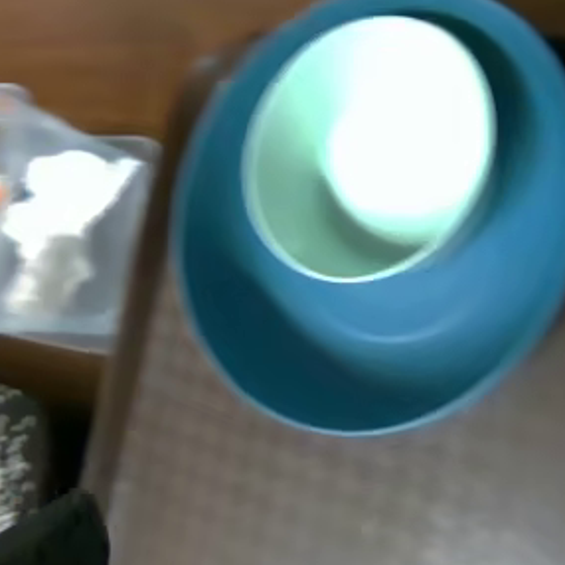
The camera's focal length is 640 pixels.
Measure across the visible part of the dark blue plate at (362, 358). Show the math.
Real size ≈ 19.9 cm
Opposite edges: (221, 369), (547, 43)
Size in pixels = √((547 - 221)² + (369 - 43)²) = 461 px
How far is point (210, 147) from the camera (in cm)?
32.9
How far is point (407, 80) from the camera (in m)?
0.299
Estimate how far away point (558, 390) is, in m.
0.276
